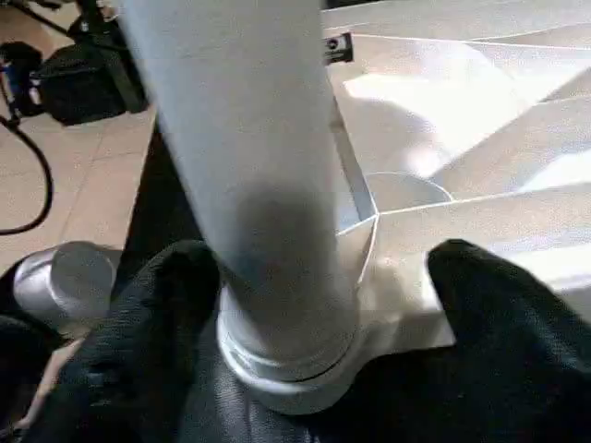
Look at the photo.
Q1. Distance of the spot at pixel (399, 426) from the lens?
A1. around 14.0 cm

Q2. How far from the camera would you say the spot at pixel (405, 381) is?
A2. around 15.2 cm

Q3. the depth at the spot at pixel (449, 372)?
A3. around 15.3 cm

Q4. What's the as-the-crow-flies distance from the spot at pixel (436, 412) to the spot at pixel (449, 372)?
A4. around 1.8 cm

